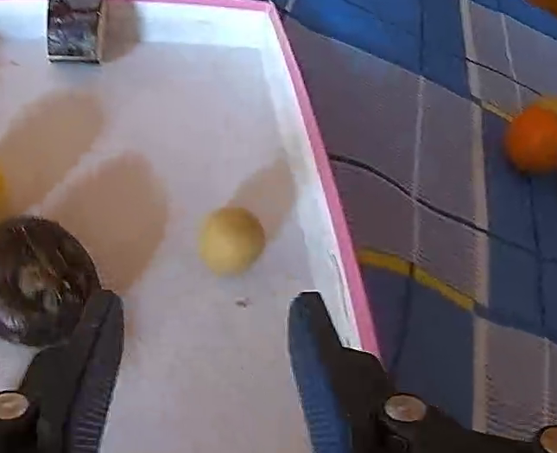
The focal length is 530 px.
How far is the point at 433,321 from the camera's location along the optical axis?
21.2 cm

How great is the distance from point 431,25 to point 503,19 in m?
0.104

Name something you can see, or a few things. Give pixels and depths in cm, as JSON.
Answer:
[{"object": "dark round fruit", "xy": [28, 281], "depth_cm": 15.0}, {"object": "small dark cylinder", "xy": [76, 28], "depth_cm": 22.0}, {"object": "small tan round fruit", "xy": [231, 239], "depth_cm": 18.5}, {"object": "pink-rimmed tray", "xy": [222, 124], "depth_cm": 24.2}, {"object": "blue checked cloth", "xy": [450, 47], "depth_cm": 35.4}]

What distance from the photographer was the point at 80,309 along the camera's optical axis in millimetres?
155

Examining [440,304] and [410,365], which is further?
[440,304]

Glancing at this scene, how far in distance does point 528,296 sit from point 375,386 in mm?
181

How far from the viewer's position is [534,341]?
22.3cm

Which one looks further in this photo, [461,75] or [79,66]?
[461,75]

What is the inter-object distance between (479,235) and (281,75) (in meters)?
0.125

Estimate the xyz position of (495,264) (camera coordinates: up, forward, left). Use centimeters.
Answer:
(-2.0, 24.5, -10.6)

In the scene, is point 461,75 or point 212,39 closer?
point 212,39

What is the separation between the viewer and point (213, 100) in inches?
9.85

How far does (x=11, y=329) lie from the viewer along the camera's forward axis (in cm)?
14.6

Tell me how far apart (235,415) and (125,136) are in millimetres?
129

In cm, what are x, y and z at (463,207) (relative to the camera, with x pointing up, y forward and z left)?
(0.8, 26.1, -9.5)

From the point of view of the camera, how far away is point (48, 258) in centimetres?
15.6

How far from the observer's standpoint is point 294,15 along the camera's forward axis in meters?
0.316

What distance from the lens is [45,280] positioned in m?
0.151
